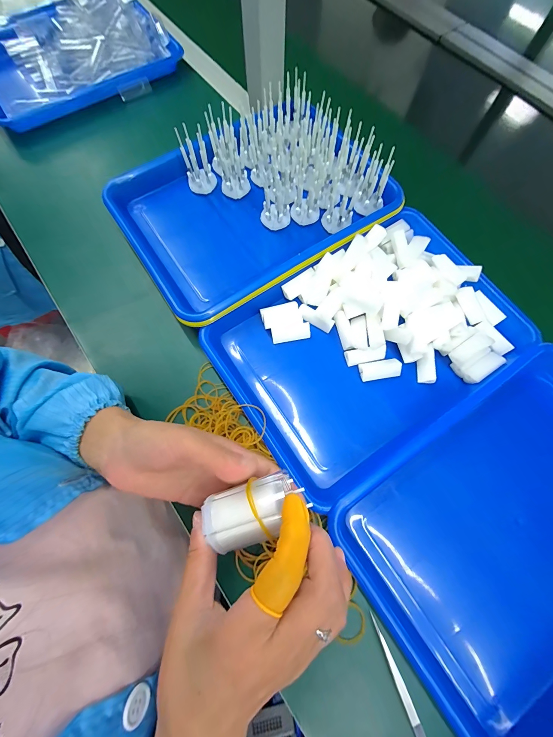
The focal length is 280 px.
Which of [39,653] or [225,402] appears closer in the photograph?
[39,653]

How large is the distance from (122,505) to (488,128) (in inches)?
59.27

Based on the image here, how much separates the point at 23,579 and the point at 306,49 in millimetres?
1989

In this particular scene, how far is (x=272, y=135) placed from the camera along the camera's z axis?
0.391 m

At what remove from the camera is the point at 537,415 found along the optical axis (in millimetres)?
331

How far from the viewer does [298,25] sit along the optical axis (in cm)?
116.4

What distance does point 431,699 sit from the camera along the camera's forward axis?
0.253 meters

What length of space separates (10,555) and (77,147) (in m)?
0.589

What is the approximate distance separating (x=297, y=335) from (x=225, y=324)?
0.089 meters

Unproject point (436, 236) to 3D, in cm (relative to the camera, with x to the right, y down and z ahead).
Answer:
(20.2, -16.6, 35.7)

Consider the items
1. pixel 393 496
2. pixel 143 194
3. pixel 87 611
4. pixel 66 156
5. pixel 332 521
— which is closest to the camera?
pixel 87 611

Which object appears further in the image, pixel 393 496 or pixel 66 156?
pixel 66 156

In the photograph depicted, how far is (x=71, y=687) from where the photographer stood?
0.542 feet

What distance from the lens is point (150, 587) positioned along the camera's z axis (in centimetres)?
23.3

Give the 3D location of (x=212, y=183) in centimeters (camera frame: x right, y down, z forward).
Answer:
(-9.0, -26.1, 40.0)

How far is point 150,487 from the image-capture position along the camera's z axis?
0.735 ft

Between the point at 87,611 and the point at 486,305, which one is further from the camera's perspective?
the point at 486,305

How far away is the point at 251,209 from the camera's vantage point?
1.291ft

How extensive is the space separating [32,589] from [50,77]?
2.522 feet

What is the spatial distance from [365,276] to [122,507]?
34.5cm

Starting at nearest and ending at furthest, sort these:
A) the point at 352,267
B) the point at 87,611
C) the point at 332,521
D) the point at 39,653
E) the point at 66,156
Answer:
the point at 39,653 < the point at 87,611 < the point at 332,521 < the point at 352,267 < the point at 66,156

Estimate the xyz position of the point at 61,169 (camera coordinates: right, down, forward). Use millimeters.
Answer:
(-378, -351, 498)

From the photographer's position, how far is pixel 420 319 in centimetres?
33.0
